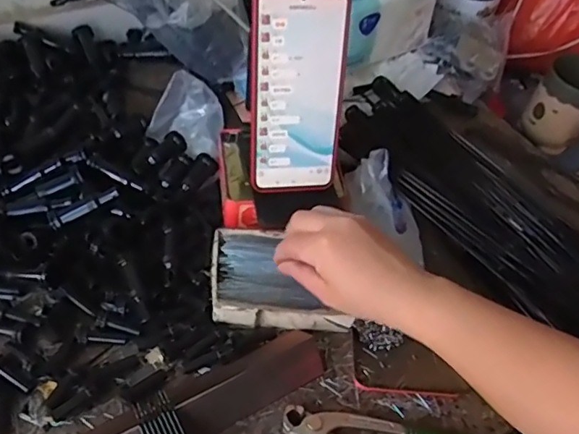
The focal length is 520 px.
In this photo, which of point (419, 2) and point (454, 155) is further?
point (419, 2)

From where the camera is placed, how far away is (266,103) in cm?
45.0

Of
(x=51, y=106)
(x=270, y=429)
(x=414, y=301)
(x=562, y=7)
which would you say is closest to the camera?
(x=414, y=301)

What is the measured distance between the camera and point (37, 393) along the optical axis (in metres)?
0.385

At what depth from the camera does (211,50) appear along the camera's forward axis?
601 mm

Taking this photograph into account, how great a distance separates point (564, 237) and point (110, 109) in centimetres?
49.5

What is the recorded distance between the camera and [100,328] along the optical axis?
1.389ft

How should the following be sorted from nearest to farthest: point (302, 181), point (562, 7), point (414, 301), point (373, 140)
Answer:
point (414, 301) < point (302, 181) < point (373, 140) < point (562, 7)

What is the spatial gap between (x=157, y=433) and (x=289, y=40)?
0.319 meters

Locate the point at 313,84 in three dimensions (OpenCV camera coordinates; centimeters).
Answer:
(1.9, -10.7, 45.8)

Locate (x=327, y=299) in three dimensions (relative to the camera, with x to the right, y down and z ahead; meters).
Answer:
(0.027, 0.064, 0.382)

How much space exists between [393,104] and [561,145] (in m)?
0.286

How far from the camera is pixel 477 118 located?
0.701 metres

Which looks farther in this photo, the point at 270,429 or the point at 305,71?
the point at 305,71

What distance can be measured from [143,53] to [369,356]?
0.480m

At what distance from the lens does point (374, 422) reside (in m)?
0.403

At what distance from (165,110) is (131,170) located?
0.097 metres

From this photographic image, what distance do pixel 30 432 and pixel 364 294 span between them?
272 mm

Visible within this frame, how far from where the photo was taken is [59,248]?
443mm

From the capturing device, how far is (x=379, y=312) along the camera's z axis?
0.365m

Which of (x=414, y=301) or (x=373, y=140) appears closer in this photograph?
(x=414, y=301)

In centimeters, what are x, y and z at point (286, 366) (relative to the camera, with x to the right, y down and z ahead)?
(-0.3, 12.9, 42.7)

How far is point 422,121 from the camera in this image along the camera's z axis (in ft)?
2.054
